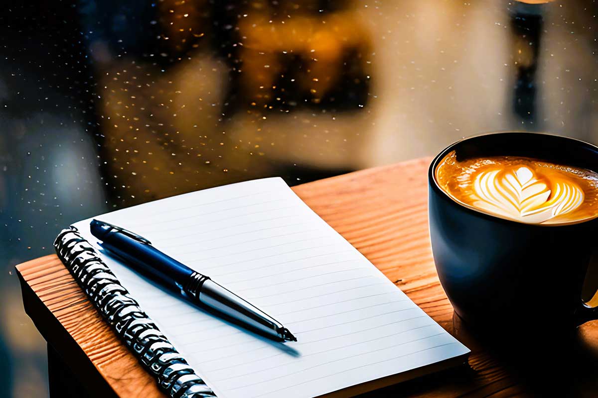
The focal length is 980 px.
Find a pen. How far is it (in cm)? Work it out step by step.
Location: (185, 280)
Edge pixels: (89, 225), (296, 340)
Size in the image = sqrt((296 - 89)**2 + (340 - 225)**2) = 237 px
Physical size ~ 12.5 cm
Depth = focal length * physical size / size in the image = 980 * 12.5 / 237 = 51.7 cm
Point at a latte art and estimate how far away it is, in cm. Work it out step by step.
Location: (523, 194)
Edge pixels: (472, 188), (582, 201)
Size in the image = sqrt((582 - 472)**2 + (201 - 188)**2) = 111 px
Physical size ~ 5.7 cm
Depth = focal length * physical size / size in the image = 980 * 5.7 / 111 = 50.3 cm
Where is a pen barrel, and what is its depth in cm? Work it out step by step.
Location: (235, 307)
Edge pixels: (194, 282), (284, 335)
Size in the image = sqrt((284 - 194)**2 + (335 - 282)**2) = 104 px
Physical size ~ 5.3 cm
Depth = focal length * physical size / size in the image = 980 * 5.3 / 104 = 49.9 cm
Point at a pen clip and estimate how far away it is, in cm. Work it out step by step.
Location: (127, 233)
Edge pixels: (99, 221), (150, 243)
Size in the image = sqrt((150 - 99)**2 + (243 - 221)**2) = 56 px
Physical size ~ 3.1 cm
Depth = focal length * physical size / size in the image = 980 * 3.1 / 56 = 54.2 cm
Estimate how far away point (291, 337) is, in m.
0.490
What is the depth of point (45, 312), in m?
0.541
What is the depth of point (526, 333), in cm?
49.9
